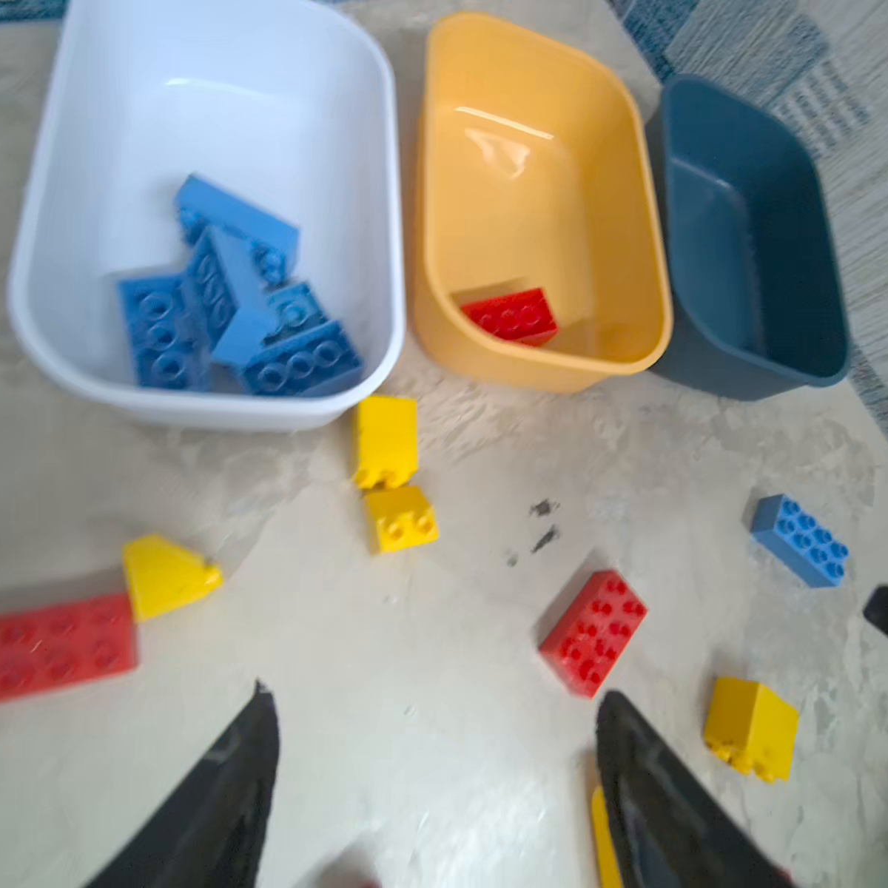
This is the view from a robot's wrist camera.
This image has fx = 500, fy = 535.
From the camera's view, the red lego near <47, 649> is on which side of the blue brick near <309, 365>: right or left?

Left

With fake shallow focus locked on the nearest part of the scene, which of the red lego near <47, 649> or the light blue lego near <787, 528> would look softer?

The light blue lego

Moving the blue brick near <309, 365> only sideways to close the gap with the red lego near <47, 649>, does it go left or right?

Left

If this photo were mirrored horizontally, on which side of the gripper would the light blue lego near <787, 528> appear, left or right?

Left

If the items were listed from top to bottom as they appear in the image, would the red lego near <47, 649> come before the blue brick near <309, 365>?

No

